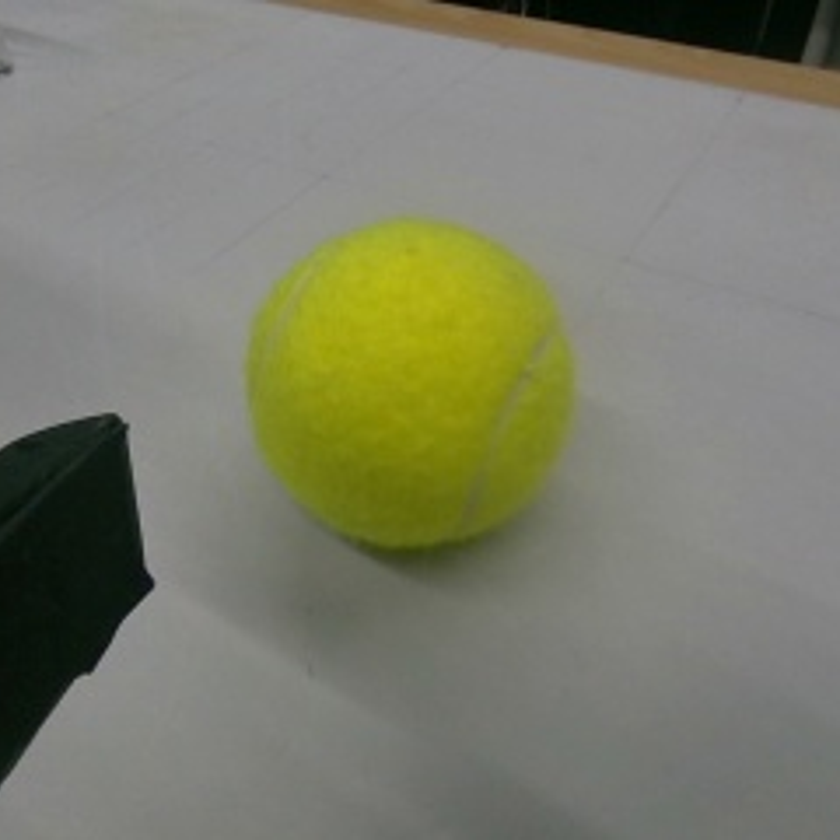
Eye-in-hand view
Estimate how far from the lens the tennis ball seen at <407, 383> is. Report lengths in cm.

12.9

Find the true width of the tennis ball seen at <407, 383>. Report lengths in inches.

2.4

